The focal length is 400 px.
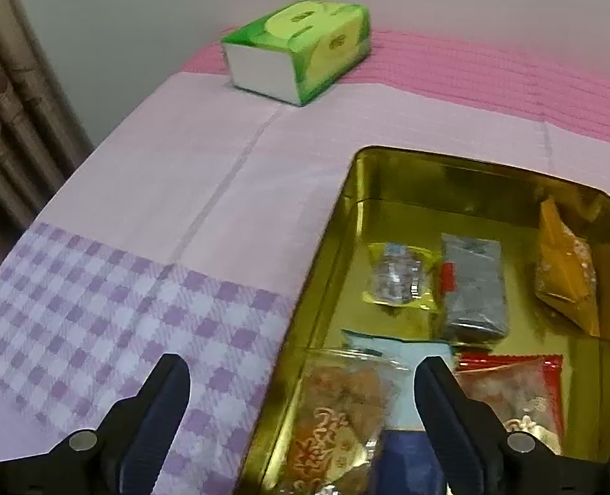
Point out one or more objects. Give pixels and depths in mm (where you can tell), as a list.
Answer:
- red-edged clear packet (513, 394)
- dark blue packet (409, 491): 149 mm
- orange-yellow pouch (566, 270): 193 mm
- green tissue pack (299, 49): 323 mm

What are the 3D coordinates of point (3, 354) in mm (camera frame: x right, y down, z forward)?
(-226, 79, 230)

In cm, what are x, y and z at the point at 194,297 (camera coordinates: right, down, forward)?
(-6.9, 3.1, 24.3)

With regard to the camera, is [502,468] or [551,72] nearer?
[502,468]

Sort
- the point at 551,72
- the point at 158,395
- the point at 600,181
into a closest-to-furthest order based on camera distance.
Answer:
1. the point at 158,395
2. the point at 600,181
3. the point at 551,72

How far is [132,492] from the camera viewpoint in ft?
0.21

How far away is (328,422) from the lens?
15.9 centimetres

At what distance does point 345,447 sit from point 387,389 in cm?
3.5

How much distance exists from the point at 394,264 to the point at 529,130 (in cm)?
21.8

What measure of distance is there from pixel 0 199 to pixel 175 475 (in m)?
0.84

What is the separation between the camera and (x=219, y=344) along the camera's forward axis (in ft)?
0.72

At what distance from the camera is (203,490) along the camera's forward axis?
0.17m

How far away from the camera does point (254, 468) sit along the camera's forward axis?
0.471 ft

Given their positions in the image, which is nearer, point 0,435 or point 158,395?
point 158,395

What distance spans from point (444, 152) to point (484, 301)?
0.15m

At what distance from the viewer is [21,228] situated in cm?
77.4

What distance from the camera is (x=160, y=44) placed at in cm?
59.4

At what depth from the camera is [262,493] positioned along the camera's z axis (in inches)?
5.83
